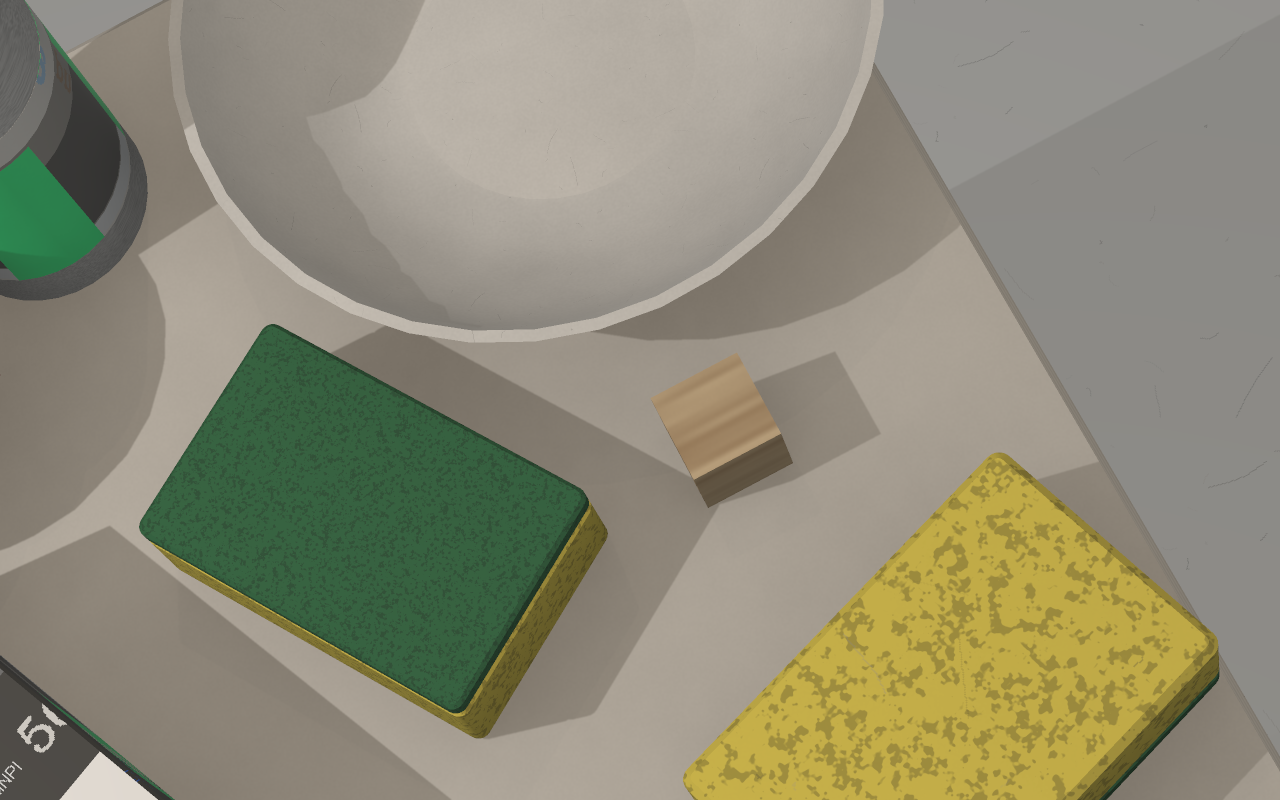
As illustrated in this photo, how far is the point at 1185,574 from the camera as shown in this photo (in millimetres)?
1515

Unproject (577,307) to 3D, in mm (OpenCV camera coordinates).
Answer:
(-15, -22, 839)

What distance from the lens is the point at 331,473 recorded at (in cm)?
82.8

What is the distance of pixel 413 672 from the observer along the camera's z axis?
810mm

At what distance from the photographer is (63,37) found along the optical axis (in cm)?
168.6

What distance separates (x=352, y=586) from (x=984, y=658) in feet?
0.481

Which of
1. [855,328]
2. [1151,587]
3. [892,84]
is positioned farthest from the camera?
[892,84]

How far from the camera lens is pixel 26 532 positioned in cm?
87.1

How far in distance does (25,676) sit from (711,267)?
0.635ft

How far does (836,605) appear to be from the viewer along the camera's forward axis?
83.2 cm

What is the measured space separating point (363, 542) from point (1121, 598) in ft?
0.572

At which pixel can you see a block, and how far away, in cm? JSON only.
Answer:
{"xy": [722, 430], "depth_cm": 82.6}

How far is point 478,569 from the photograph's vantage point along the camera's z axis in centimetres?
81.5

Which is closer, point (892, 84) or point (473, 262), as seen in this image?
point (473, 262)

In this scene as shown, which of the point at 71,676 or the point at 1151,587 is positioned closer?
the point at 1151,587

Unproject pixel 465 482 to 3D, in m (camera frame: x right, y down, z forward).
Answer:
(-0.040, 0.019, 0.822)

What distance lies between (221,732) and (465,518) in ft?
0.275

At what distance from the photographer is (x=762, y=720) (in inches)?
31.29
